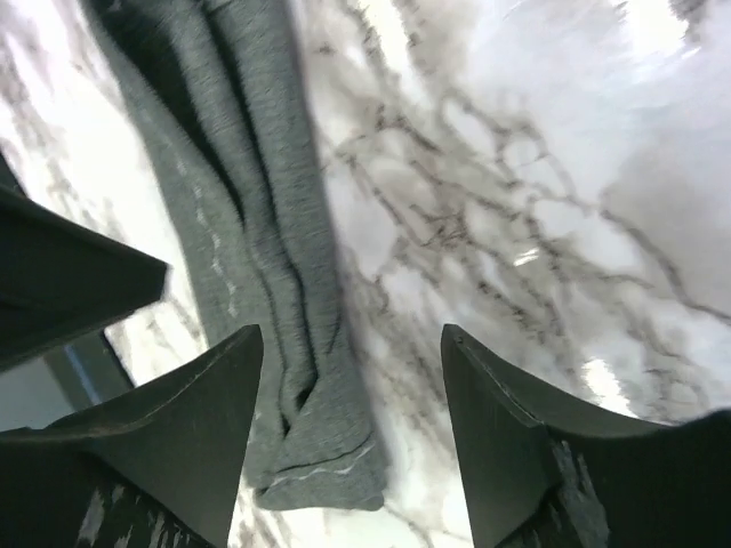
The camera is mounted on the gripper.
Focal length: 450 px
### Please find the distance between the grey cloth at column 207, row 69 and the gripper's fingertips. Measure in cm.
about 12 cm

